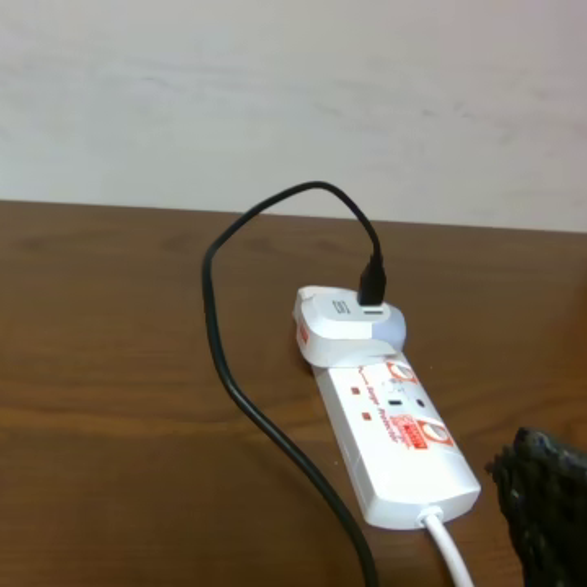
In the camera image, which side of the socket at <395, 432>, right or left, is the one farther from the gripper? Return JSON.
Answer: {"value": "right"}
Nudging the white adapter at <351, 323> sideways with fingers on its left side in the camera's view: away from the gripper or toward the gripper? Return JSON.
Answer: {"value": "away from the gripper"}
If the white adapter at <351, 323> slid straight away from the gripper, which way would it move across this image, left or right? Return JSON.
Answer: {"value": "right"}
